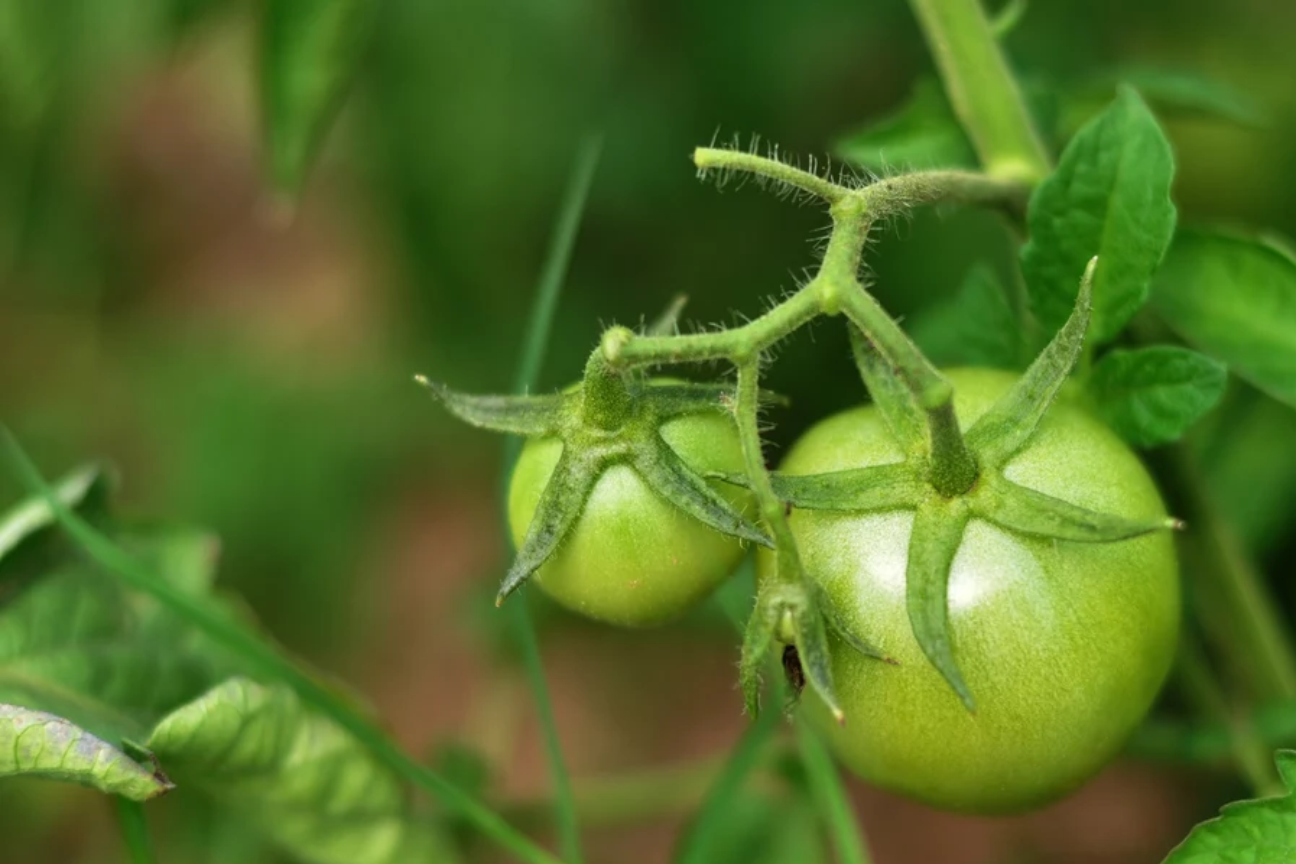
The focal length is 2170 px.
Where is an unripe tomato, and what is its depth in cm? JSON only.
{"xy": [1004, 621], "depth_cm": 23.8}
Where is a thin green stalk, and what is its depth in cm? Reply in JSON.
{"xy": [520, 385], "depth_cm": 28.5}
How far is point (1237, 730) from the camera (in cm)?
30.4
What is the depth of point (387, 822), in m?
0.324
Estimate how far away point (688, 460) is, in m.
0.251
